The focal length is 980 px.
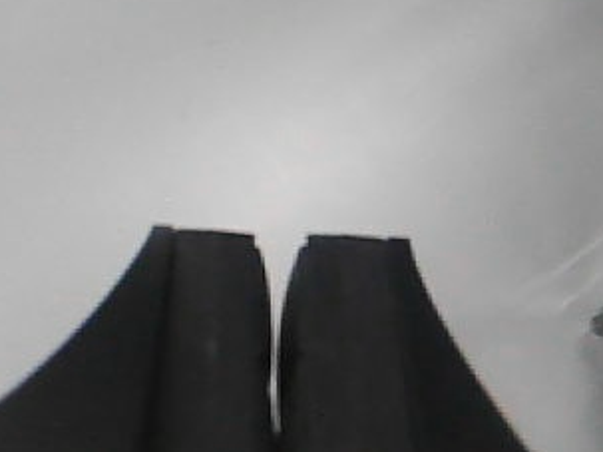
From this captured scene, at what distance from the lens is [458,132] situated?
1.206 metres

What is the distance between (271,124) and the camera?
1.185m

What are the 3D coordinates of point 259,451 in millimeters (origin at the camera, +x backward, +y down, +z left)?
(-102, 22, 4)

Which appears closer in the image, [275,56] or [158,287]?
[158,287]

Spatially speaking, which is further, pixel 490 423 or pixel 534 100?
pixel 534 100

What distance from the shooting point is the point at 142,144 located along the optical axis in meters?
1.141

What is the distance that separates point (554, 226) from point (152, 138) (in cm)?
47.8

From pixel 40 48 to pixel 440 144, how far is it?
0.493 m

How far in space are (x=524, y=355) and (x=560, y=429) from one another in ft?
0.261

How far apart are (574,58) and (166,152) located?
538mm

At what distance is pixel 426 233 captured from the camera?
1.157m

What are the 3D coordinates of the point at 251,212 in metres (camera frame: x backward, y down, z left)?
(-1.148, -0.016, 0.057)

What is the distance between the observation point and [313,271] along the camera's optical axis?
121 millimetres

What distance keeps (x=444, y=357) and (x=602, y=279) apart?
1.123 metres

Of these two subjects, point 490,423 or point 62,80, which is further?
point 62,80

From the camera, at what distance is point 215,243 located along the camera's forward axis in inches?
4.93

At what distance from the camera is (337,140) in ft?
3.891

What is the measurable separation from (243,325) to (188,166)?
104.2 cm

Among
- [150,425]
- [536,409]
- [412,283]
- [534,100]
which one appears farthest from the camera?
[534,100]

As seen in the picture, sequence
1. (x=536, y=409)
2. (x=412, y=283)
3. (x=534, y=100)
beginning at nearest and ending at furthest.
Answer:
(x=412, y=283)
(x=536, y=409)
(x=534, y=100)

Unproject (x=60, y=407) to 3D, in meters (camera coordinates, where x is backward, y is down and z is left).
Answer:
(-0.098, 0.017, 0.023)

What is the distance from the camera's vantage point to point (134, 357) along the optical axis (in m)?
0.107

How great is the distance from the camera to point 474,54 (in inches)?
49.08
